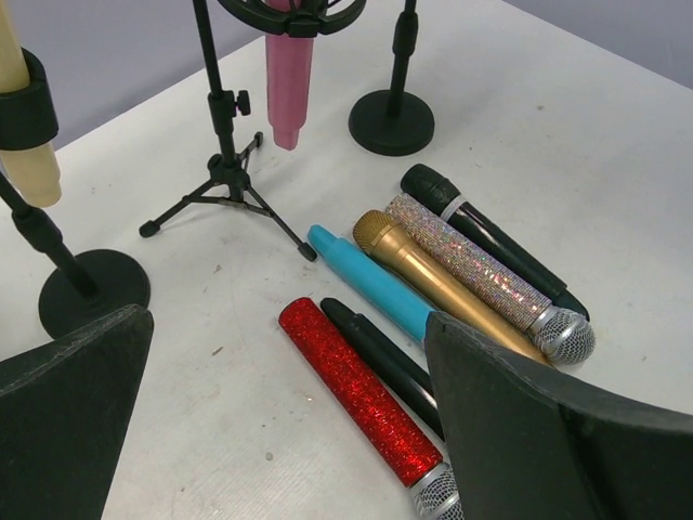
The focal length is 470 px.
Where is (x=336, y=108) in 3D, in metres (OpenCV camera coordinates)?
(-0.015, -0.202, 0.632)

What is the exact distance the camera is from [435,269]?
1.542ft

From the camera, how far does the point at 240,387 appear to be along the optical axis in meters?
0.428

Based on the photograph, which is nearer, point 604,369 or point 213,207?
point 604,369

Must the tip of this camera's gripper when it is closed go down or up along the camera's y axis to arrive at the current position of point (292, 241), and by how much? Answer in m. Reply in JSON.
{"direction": "up", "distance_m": 0.040}

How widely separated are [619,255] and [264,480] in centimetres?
43.8

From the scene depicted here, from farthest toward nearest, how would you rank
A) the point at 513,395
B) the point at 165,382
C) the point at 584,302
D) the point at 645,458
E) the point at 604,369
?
the point at 584,302, the point at 604,369, the point at 165,382, the point at 513,395, the point at 645,458

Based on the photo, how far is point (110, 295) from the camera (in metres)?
0.449

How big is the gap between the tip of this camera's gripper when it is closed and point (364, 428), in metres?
0.275

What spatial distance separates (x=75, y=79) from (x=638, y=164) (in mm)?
700

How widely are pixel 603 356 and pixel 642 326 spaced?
5.9 cm

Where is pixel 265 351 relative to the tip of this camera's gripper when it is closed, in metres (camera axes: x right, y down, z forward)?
(-0.059, 0.070, 0.300)

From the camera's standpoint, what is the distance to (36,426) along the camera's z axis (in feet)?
0.269

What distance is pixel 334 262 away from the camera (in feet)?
1.587

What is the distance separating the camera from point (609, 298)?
506 millimetres

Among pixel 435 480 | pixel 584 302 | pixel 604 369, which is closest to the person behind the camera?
pixel 435 480

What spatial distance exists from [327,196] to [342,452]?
28.3 cm

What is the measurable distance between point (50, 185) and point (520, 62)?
65.3cm

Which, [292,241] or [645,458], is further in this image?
[292,241]

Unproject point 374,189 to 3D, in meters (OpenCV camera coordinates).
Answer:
(0.031, -0.084, 0.563)

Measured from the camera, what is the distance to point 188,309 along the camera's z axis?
18.26 inches

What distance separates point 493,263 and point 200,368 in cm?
30.1

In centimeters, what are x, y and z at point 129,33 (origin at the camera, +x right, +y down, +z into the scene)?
(-27.1, -28.3, 56.0)

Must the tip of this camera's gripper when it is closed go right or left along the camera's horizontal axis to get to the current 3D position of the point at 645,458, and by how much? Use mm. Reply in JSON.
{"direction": "right", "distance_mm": 54}

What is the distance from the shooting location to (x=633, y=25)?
734 millimetres

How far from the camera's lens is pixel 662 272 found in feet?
1.730

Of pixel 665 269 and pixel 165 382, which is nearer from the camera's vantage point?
pixel 165 382
